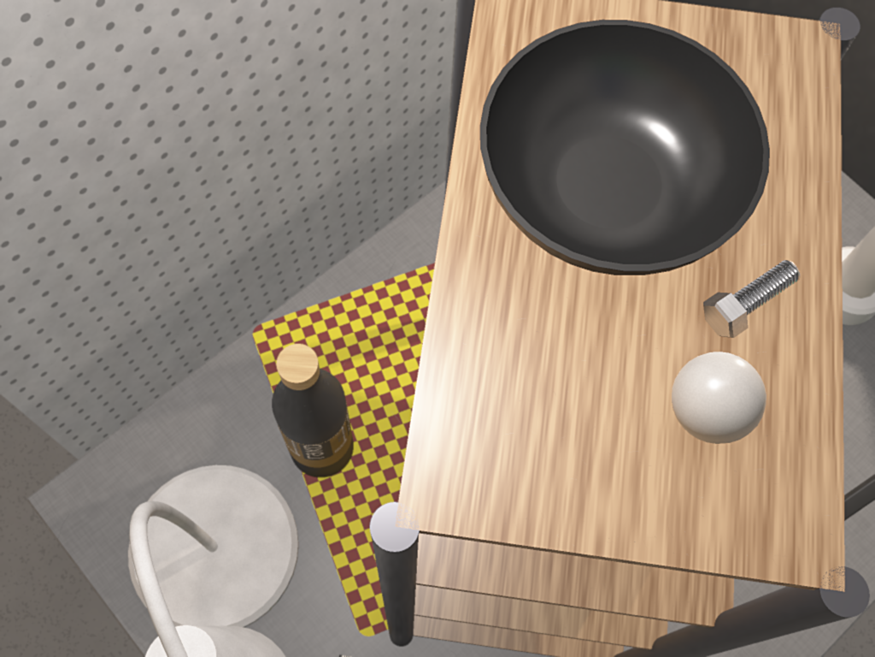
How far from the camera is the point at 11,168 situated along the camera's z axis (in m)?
1.14

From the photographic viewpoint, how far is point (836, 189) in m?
0.51

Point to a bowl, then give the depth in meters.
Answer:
(624, 147), 0.512 meters

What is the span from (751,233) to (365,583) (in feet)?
1.79

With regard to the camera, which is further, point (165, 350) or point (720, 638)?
point (165, 350)

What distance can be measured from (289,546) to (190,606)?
0.320 ft

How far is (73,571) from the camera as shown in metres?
1.77

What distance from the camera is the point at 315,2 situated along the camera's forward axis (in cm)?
130.6

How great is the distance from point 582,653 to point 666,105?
55.0cm

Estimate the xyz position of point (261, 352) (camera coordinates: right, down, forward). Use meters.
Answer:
(-0.171, 0.024, 0.998)

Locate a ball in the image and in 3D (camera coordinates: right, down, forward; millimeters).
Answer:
[719,398], at (117, 29, 429)

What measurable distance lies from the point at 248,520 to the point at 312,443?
0.13m

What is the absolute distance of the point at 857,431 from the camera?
985 mm

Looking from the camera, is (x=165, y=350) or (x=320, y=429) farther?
(x=165, y=350)

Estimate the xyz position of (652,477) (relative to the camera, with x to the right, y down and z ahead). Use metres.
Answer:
(0.095, 0.066, 0.455)

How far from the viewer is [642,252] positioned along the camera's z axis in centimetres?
48.5

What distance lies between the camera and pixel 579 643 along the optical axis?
35.39 inches

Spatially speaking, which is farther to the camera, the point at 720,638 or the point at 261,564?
the point at 261,564

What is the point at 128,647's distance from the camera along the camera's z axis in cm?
173.0
